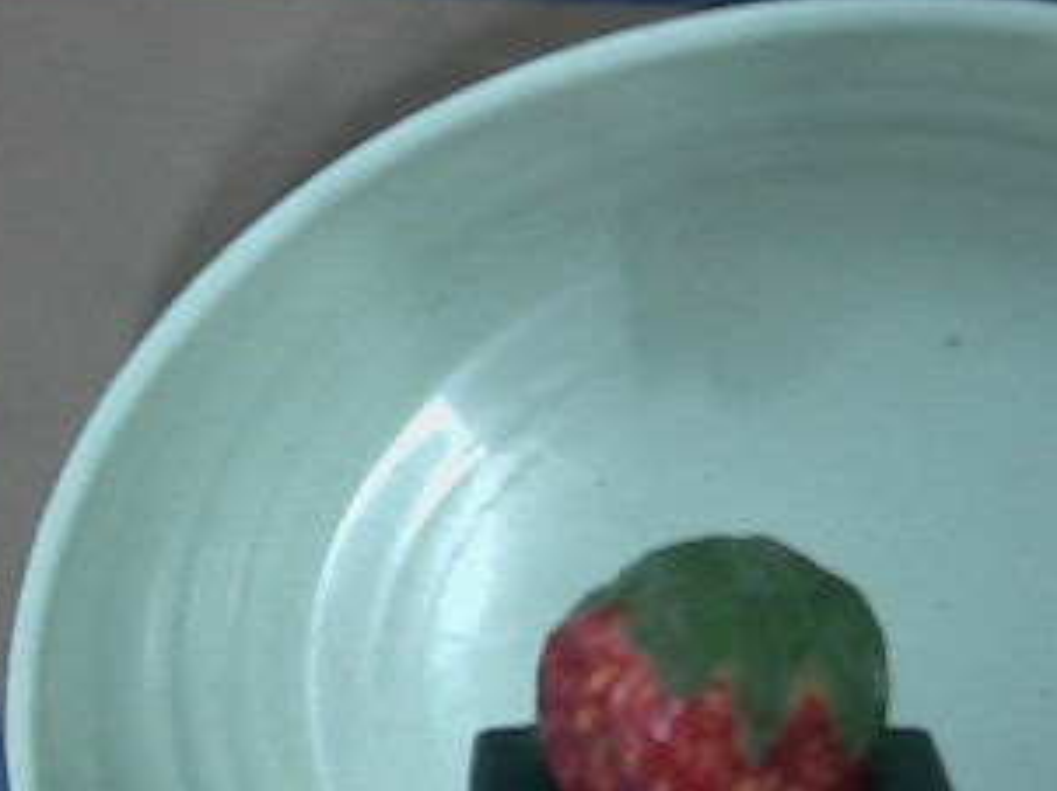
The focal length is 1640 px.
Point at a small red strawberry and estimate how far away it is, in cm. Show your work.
Pixel: (715, 684)
Edges: (540, 729), (880, 729)
Span in the image = 880 - 540 = 340 px
Real span ≈ 3.0 cm
Depth = focal length · real span / span in the image = 1640 · 3.0 / 340 = 14.5 cm
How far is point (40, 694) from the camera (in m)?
0.19
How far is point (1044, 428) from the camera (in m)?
0.19
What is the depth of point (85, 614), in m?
0.19
